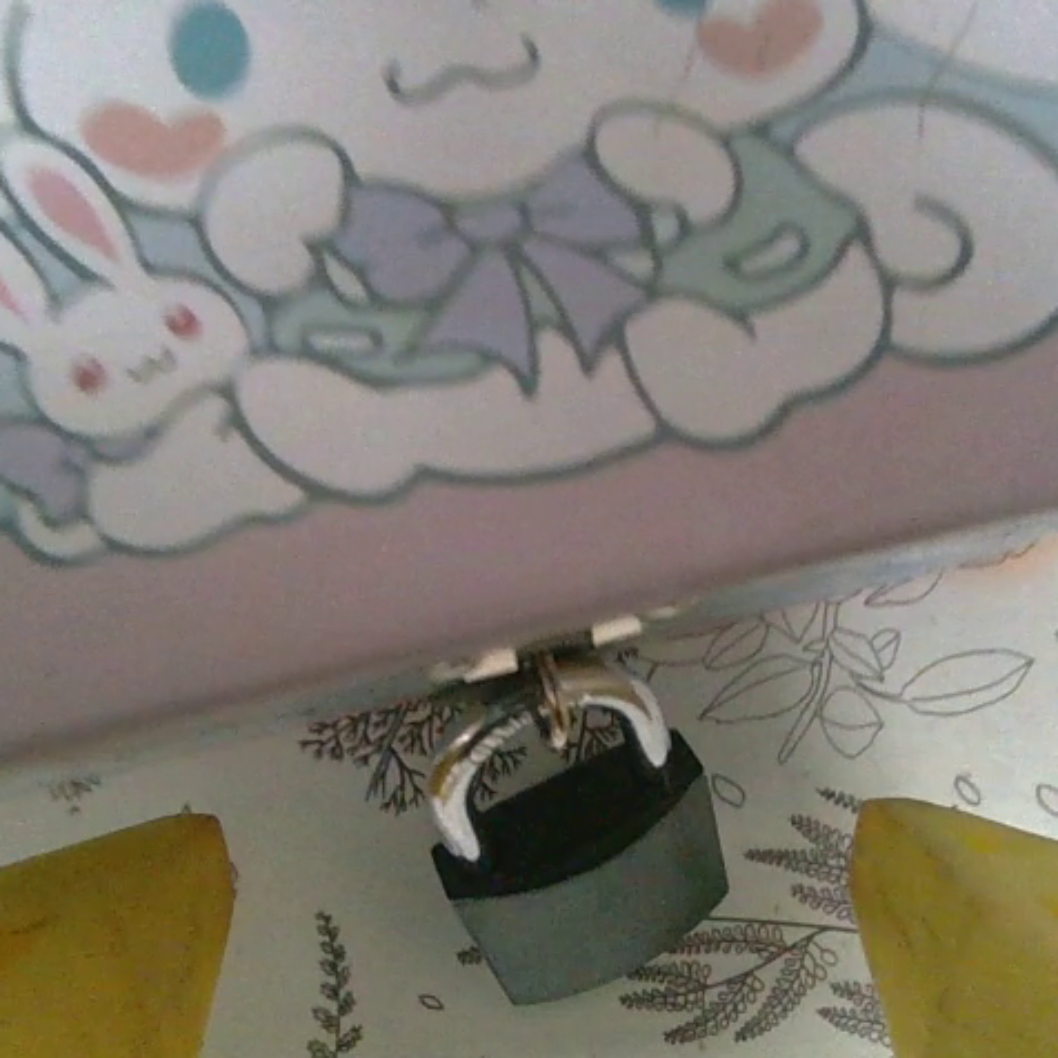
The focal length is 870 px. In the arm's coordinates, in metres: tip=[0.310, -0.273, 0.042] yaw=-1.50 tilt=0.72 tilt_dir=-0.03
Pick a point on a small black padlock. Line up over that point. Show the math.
Small black padlock: pixel (583, 872)
Where the gripper would land: (533, 844)
Gap right in the image ≈ 0.006 m
Gap up in the image ≈ -0.003 m
Image right, in the arm's axes = (cos(yaw), sin(yaw)) = (cos(-1.50), sin(-1.50)) = (0.071, -0.997)
Image up, in the arm's axes = (-sin(yaw), cos(yaw)) = (0.997, 0.071)
Move = gap right * image right + gap up * image up = 0.006 * (0.071, -0.997) + (-0.003) * (0.997, 0.071) = (-0.003, -0.006) m
Target = tip + move = (0.310, -0.273) + (-0.003, -0.006) = (0.307, -0.279) m
Length of the move = sqrt((-0.003)^2 + (-0.006)^2) = 0.007 m
Already lined up (within 0.02 m)? 0.007 < 0.02, so yes
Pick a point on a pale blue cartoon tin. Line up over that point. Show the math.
Pale blue cartoon tin: pixel (472, 334)
Where the gripper would land: (533, 844)
Gap right in the image ≈ -0.007 m
Gap up in the image ≈ 0.036 m
Image right, in the arm's axes = (cos(yaw), sin(yaw)) = (cos(-1.50), sin(-1.50)) = (0.071, -0.997)
Image up, in the arm's axes = (-sin(yaw), cos(yaw)) = (0.997, 0.071)
Move = gap right * image right + gap up * image up = -0.007 * (0.071, -0.997) + 0.036 * (0.997, 0.071) = (0.035, 0.010) m
Target = tip + move = (0.310, -0.273) + (0.035, 0.010) = (0.345, -0.263) m
Length of the move = sqrt(0.035^2 + 0.010^2) = 0.036 m
Already lined up (within 0.02 m)? 0.036 >= 0.02, so no
